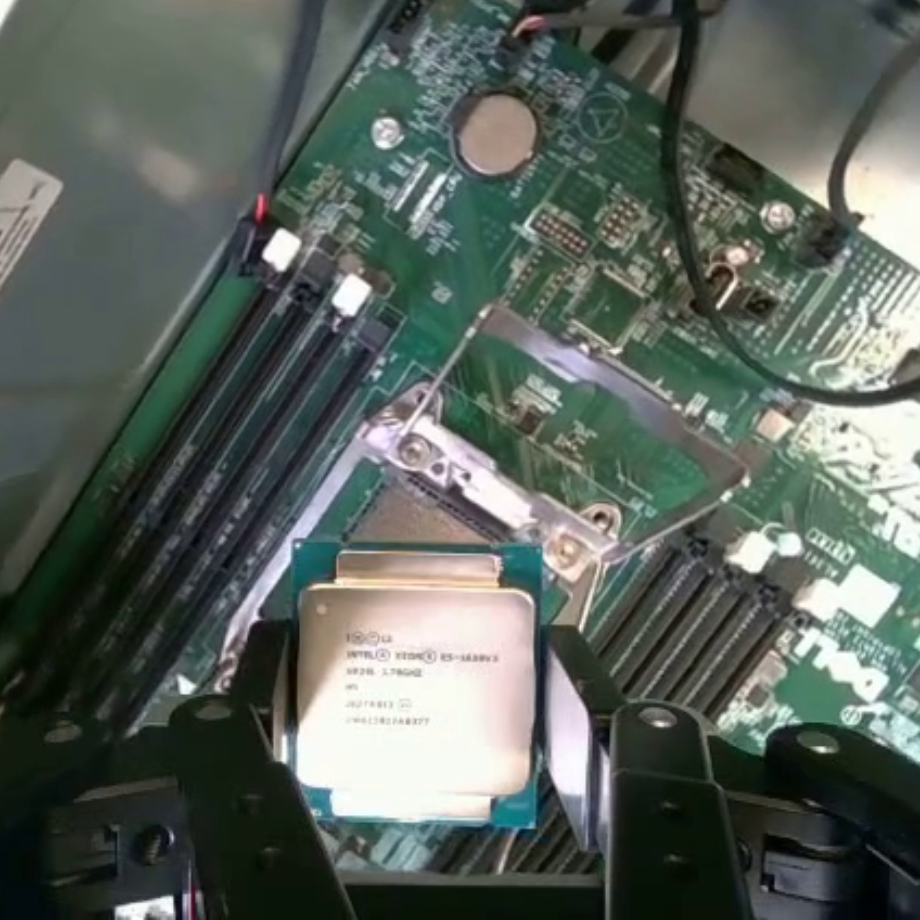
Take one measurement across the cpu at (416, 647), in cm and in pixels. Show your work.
Physical size ≈ 4.3 cm
Opposite edges: (411, 822), (420, 550)
Size in the image = √((420 − 411)² + (822 − 550)²) = 272 px
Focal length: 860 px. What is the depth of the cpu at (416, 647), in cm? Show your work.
Distance = focal length × physical size / size in the image = 860 × 4.3 / 272 = 13.6 cm
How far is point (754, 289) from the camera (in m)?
0.207
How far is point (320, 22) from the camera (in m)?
0.177
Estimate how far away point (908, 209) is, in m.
0.227
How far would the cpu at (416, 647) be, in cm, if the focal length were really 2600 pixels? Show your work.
Distance = focal length × physical size / size in the image = 2600 × 4.3 / 272 = 41.1 cm
